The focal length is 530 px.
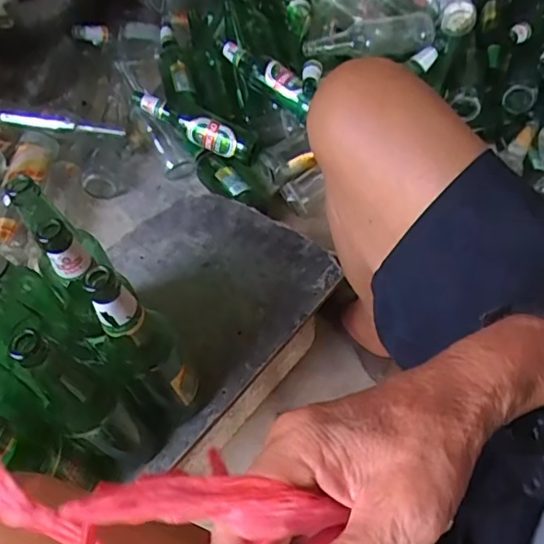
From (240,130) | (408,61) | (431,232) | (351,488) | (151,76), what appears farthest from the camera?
(151,76)

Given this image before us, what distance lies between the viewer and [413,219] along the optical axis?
438mm

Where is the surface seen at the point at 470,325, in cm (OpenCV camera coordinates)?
(17.1, 4.7, 46.3)

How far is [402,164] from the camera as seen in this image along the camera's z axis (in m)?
0.427

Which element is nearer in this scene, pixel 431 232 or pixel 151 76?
pixel 431 232

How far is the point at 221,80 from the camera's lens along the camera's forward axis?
3.703 ft

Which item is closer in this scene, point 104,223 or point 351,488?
point 351,488

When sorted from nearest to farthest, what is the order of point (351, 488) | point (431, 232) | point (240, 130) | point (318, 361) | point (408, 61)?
1. point (351, 488)
2. point (431, 232)
3. point (318, 361)
4. point (240, 130)
5. point (408, 61)

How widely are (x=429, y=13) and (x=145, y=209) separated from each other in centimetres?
69.2

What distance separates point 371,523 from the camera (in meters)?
0.206

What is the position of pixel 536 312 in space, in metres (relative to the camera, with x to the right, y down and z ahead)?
(0.134, 0.021, 0.271)

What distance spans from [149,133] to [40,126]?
0.692 feet

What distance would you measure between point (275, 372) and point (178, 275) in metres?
0.219

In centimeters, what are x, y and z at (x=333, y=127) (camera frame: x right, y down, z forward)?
(5.0, -11.9, 43.9)

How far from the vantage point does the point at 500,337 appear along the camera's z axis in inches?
10.15

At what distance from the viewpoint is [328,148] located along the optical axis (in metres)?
0.449

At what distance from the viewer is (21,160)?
3.218 ft

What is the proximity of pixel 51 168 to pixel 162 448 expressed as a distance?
25.39 inches

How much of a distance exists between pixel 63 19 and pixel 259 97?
46.9cm

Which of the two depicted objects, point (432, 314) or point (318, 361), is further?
point (318, 361)

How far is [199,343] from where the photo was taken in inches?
27.86

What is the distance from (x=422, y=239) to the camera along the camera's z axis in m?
0.438

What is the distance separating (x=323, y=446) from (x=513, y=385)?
92mm
